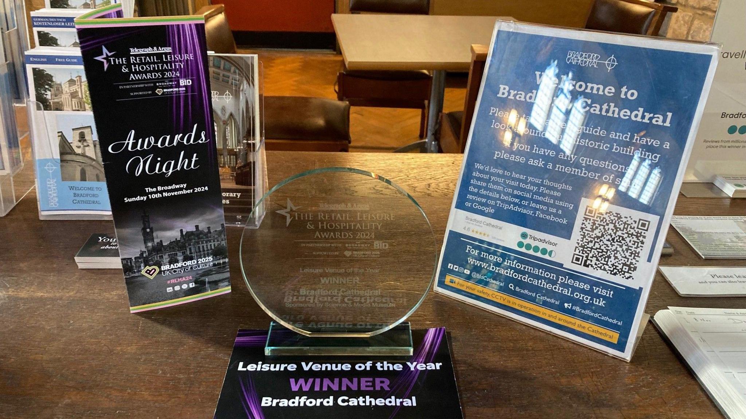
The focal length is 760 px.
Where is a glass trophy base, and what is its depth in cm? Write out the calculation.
Position in the image: (340, 343)
Edges: (264, 347), (410, 342)
Span in the image = √((410 − 264)² + (347 − 342)²) = 146 px
Actual span ≈ 10.8 cm
Depth = focal length × actual span ÷ span in the image = 760 × 10.8 ÷ 146 = 56.2 cm
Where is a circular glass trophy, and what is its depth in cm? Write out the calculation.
Position in the image: (338, 263)
Edges: (327, 168), (350, 354)
Span in the image = √((350 − 327)² + (354 − 168)²) = 187 px
Actual span ≈ 13.8 cm
Depth = focal length × actual span ÷ span in the image = 760 × 13.8 ÷ 187 = 56.1 cm
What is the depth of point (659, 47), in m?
0.54
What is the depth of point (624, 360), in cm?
56.6
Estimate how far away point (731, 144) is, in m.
0.82
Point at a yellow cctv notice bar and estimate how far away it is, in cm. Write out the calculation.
Position in the image: (533, 309)
Edges: (445, 278), (618, 339)
Span in the image = √((618 − 445)² + (339 − 278)²) = 183 px
Actual span ≈ 14.5 cm
Depth = focal length × actual span ÷ span in the image = 760 × 14.5 ÷ 183 = 60.2 cm
